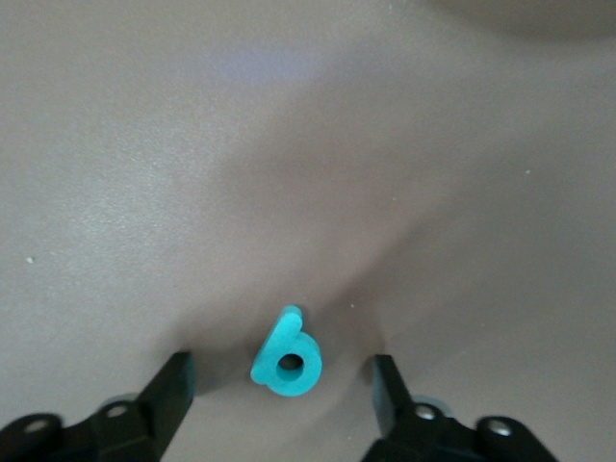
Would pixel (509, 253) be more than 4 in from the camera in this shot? Yes
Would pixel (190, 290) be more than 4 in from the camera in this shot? Yes
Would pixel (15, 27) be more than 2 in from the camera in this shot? Yes
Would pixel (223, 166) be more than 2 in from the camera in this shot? Yes
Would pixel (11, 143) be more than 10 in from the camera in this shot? No
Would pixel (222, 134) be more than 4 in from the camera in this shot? Yes
